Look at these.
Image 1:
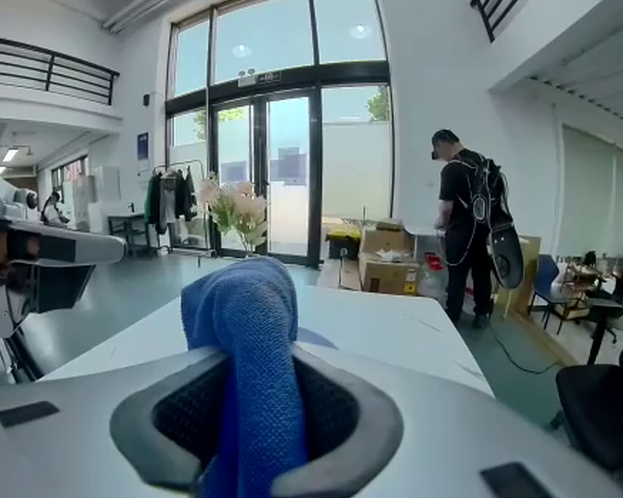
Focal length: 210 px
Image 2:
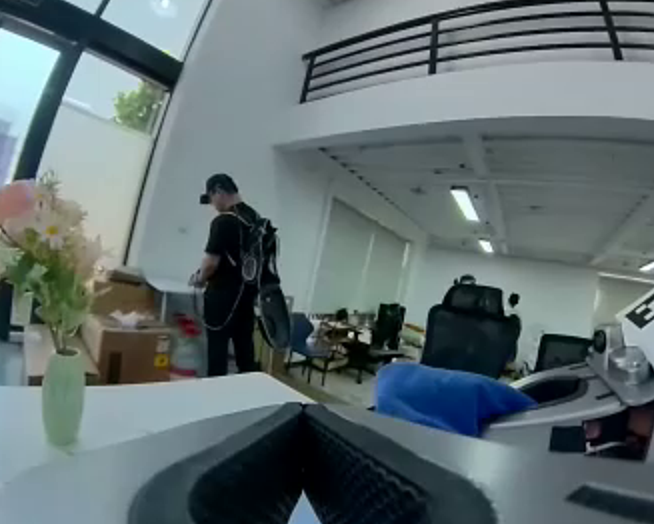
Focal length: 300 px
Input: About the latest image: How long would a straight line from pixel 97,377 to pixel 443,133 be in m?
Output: 2.95m
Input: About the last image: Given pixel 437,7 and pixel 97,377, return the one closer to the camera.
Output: pixel 97,377
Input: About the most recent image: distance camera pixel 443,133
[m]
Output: 2.31m
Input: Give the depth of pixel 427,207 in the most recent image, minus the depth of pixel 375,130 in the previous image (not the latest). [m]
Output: 2.44m
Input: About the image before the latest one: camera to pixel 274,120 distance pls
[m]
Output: 2.64m
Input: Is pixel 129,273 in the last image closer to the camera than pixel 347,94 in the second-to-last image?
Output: yes
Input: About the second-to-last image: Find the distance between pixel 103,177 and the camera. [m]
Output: 2.56m
